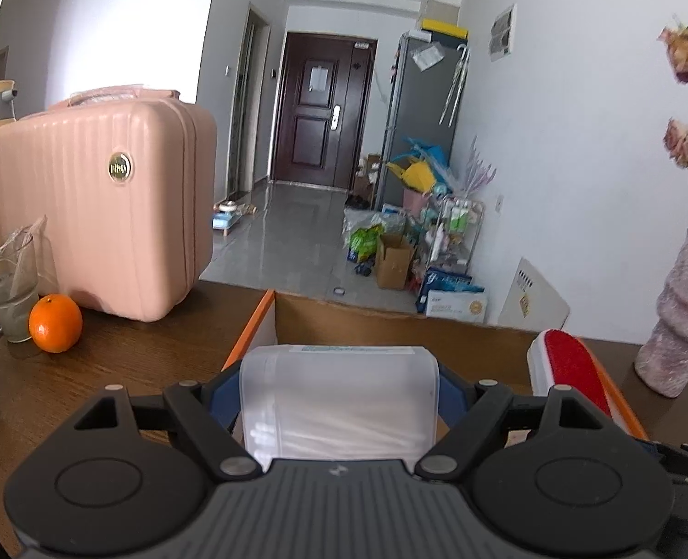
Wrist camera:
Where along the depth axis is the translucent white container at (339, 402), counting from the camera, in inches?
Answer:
Roughly 4.6 inches.
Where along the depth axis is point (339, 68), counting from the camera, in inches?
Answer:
Roughly 150.5 inches.
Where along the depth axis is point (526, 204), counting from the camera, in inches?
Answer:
Roughly 52.1 inches.
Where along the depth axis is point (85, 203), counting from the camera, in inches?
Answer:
Roughly 10.1 inches.
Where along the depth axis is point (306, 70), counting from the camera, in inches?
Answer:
Roughly 151.2 inches.
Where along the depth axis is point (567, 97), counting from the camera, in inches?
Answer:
Roughly 38.3 inches.
